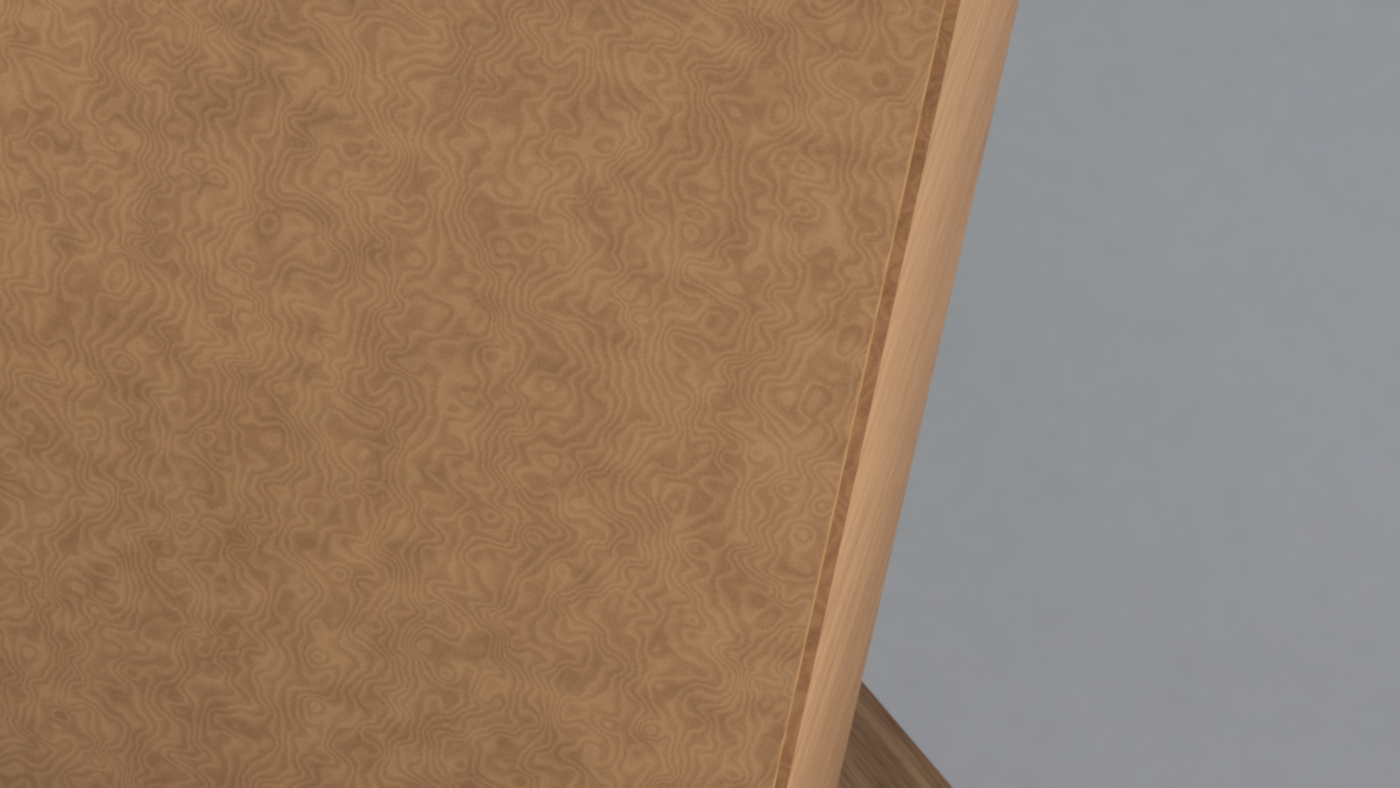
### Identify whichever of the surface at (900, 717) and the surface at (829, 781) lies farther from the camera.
The surface at (900, 717) is the more distant one.

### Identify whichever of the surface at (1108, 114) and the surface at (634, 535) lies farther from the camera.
The surface at (1108, 114) is the more distant one.

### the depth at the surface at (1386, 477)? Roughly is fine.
I'd say 3.2 metres.

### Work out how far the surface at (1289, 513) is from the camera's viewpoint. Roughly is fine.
Looks like 3.2 metres.

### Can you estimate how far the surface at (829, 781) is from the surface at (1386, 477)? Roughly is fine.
roughly 1.8 metres

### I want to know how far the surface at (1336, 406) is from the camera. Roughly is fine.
It's roughly 3.3 metres from the lens.

